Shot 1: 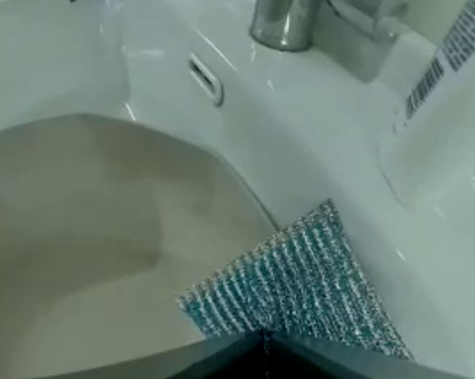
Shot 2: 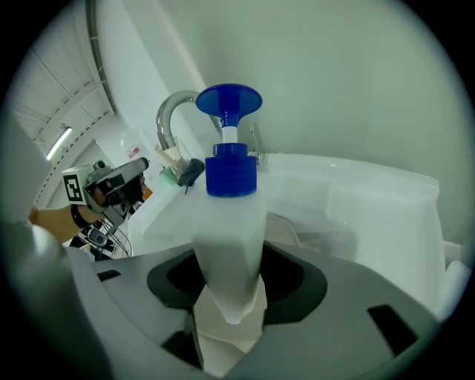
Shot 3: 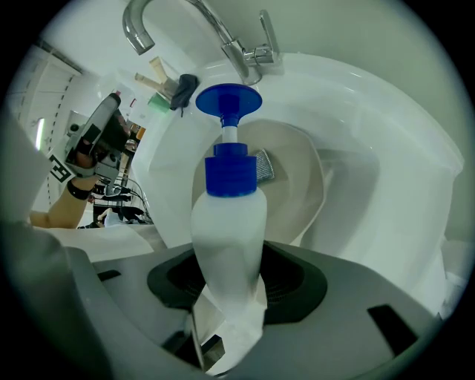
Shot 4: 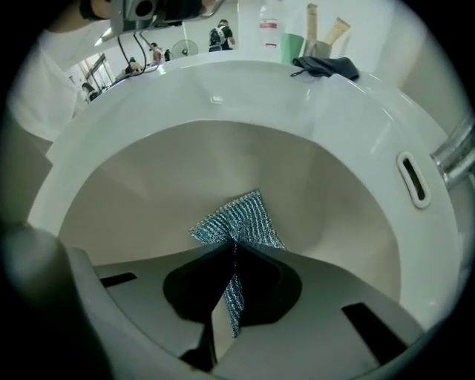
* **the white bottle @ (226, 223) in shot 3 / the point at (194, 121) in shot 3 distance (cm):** 50
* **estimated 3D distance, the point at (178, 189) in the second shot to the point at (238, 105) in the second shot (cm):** 54
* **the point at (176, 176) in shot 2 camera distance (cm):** 57
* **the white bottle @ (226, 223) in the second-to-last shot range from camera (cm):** 5
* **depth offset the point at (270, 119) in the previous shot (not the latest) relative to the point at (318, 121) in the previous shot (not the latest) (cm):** 7
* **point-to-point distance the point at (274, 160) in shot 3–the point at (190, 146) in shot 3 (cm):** 35
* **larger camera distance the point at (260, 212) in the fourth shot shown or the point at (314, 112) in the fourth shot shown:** point at (314, 112) in the fourth shot shown
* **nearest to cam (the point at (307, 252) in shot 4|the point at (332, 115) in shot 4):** point at (307, 252) in shot 4
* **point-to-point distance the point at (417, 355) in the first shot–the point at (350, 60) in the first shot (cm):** 18
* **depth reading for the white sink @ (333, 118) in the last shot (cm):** 14
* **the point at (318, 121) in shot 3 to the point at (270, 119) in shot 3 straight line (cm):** 11
